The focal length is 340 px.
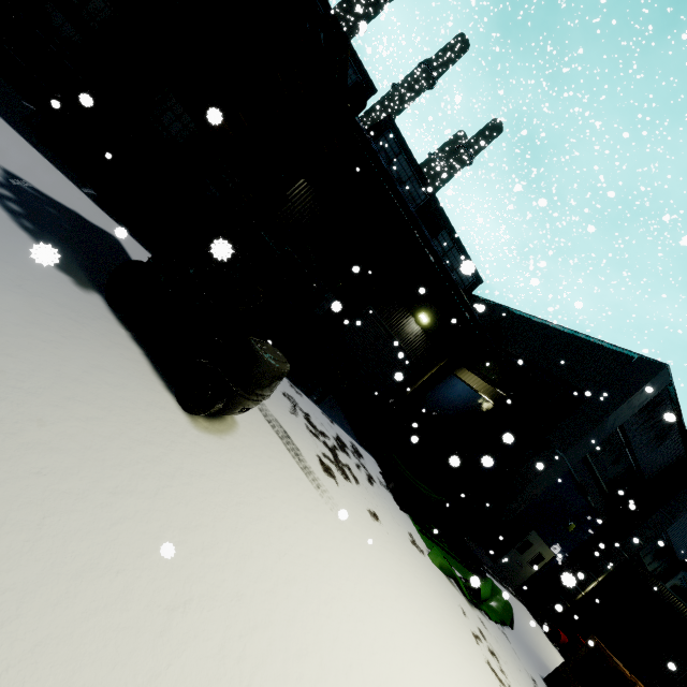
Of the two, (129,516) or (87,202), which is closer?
(129,516)

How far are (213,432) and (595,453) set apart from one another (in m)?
15.4

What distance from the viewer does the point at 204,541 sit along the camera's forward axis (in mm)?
2922

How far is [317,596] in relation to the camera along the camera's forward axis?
3.64 meters

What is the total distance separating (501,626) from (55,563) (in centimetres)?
1160

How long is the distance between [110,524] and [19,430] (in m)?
0.87

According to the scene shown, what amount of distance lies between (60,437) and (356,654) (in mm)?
3448

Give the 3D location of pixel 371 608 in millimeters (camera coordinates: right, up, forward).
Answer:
(364, -3388, 4398)

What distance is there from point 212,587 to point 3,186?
5578mm

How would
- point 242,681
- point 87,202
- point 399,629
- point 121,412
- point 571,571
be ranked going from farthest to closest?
point 571,571 → point 87,202 → point 399,629 → point 121,412 → point 242,681

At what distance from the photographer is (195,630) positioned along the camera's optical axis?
2.29 m

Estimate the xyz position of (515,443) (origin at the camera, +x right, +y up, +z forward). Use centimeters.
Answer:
(714, -416, 1423)

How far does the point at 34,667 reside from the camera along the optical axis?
1561 millimetres

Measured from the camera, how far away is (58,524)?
2.07 metres

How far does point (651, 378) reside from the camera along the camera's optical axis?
12.6 metres

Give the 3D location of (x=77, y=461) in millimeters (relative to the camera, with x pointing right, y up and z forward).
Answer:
(-1922, -850, 2484)

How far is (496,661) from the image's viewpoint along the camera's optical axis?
691cm

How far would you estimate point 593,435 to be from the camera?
1273cm

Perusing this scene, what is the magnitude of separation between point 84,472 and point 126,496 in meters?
0.35

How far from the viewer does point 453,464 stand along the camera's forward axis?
5.84 metres

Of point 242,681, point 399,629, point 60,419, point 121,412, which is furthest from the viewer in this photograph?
point 399,629

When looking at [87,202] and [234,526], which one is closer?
[234,526]

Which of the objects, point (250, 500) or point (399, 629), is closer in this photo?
point (250, 500)
